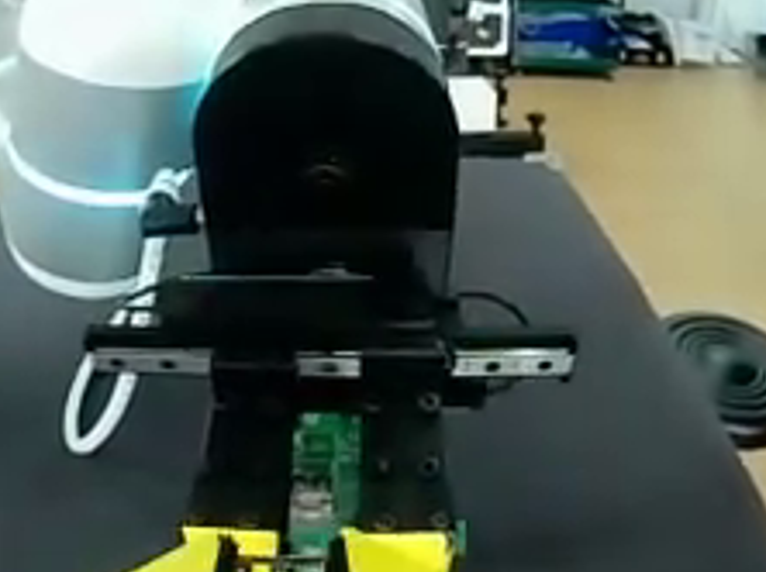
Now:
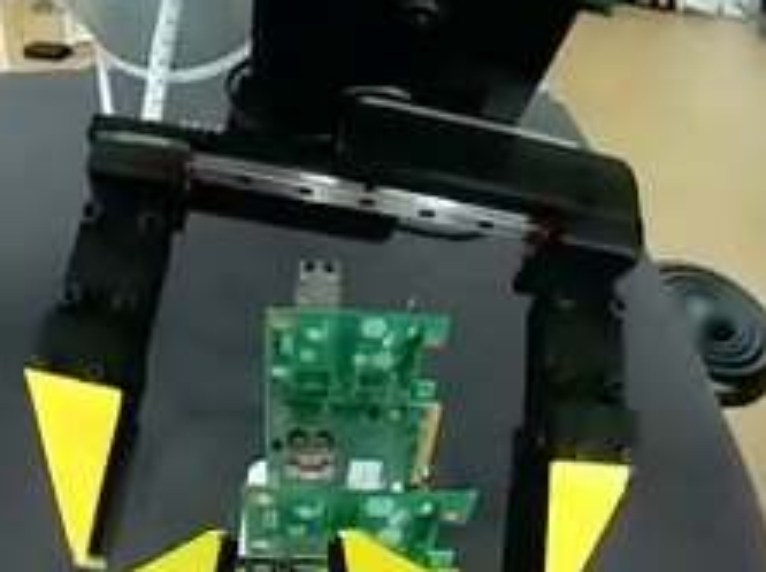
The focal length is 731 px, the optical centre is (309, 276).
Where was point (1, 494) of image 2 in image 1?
out of view
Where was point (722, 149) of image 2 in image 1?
[732, 197]
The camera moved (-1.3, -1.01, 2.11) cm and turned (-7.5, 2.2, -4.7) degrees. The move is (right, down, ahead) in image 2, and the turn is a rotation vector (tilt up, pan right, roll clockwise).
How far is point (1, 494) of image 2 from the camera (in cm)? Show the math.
In image 1: out of view, so can't triangulate
Estimated depth ~ 35.0 cm
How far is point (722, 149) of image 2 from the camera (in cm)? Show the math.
In image 1: (732, 197)
Lens distortion: too large to triangulate
Estimated depth ~ 228.9 cm
